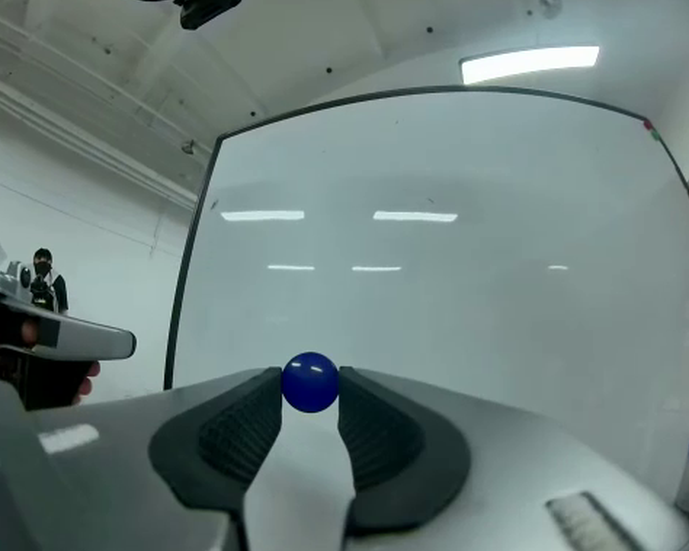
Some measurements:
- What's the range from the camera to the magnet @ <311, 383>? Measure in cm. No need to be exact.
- 11 centimetres.
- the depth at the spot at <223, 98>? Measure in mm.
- 1728 millimetres.
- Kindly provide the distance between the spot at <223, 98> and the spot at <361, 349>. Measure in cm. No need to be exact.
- 282 centimetres.
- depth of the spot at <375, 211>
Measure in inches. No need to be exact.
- 12 inches.
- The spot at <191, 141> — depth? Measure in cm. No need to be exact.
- 147 centimetres.
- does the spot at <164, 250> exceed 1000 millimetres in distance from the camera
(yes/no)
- Yes.
